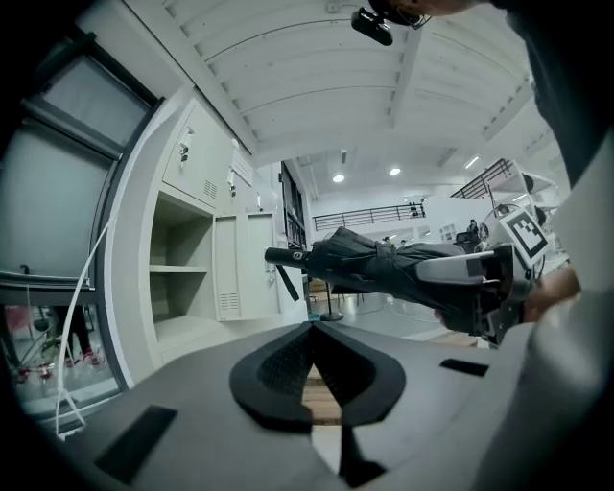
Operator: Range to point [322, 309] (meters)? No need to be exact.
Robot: 2.88
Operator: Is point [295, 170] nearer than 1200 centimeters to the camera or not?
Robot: yep
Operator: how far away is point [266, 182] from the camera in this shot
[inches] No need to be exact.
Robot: 43
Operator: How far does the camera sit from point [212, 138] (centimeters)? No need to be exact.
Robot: 50
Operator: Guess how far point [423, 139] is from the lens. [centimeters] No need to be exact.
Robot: 145
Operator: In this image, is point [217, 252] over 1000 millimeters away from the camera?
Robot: nope
